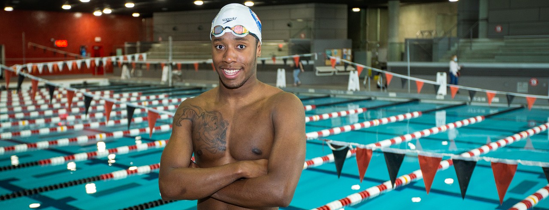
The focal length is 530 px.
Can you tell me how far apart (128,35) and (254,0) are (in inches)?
443

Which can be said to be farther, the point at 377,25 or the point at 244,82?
the point at 377,25

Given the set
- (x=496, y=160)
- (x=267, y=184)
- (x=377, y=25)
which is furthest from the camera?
(x=377, y=25)

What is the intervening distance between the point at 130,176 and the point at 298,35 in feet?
47.1

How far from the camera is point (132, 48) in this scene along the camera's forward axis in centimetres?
2434

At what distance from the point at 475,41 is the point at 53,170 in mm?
14146

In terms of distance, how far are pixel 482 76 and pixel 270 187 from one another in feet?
48.8

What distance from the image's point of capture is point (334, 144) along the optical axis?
4.49 metres

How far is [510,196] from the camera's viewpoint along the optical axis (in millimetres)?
5168

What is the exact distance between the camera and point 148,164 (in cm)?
658

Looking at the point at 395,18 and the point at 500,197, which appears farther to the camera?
the point at 395,18

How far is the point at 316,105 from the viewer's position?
1234 centimetres

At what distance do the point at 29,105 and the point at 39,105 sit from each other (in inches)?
9.5

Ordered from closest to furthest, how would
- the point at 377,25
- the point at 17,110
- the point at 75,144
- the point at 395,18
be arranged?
the point at 75,144
the point at 17,110
the point at 395,18
the point at 377,25

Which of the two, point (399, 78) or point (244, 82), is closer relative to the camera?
point (244, 82)

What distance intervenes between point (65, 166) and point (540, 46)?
13.0m

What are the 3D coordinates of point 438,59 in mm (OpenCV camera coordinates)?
(5113, -1411, 16406)

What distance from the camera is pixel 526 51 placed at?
1478 cm

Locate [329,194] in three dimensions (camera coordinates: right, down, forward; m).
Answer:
(0.55, 0.91, 5.31)

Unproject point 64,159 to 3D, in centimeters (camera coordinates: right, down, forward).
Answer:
(-239, 63, 598)

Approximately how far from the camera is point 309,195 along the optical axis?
17.3ft

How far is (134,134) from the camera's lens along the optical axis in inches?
320

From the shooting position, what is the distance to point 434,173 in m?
4.20
